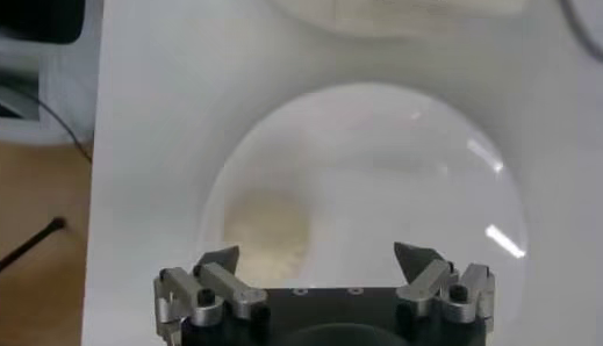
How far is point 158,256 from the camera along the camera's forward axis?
0.360 m

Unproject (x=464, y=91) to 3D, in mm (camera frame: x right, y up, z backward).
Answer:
(166, 84, -389)

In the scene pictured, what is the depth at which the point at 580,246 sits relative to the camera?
40.8 centimetres

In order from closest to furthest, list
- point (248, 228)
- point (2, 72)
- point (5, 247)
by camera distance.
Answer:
point (248, 228) < point (2, 72) < point (5, 247)

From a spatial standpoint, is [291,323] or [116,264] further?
[116,264]

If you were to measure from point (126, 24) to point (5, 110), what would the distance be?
0.650m

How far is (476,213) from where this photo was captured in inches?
15.09

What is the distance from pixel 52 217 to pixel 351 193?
0.968m

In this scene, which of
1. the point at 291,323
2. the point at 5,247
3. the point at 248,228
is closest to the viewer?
the point at 291,323

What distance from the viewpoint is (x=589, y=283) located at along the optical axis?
41.1 centimetres

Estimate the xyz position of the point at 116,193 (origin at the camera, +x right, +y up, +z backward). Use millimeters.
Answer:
(-172, -19, -355)

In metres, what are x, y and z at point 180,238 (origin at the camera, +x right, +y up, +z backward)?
(-0.114, -0.062, -0.362)

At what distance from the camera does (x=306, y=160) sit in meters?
0.363

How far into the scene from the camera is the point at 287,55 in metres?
0.369

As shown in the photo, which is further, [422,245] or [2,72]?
[2,72]

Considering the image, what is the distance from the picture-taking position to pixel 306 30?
14.57 inches

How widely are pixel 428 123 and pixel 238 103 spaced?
0.183 meters

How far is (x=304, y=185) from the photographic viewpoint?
367mm

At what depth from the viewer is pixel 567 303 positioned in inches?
16.10

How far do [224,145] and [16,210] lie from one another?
3.114ft

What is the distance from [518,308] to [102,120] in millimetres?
454

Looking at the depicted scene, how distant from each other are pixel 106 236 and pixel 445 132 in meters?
0.336

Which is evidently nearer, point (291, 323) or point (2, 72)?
point (291, 323)
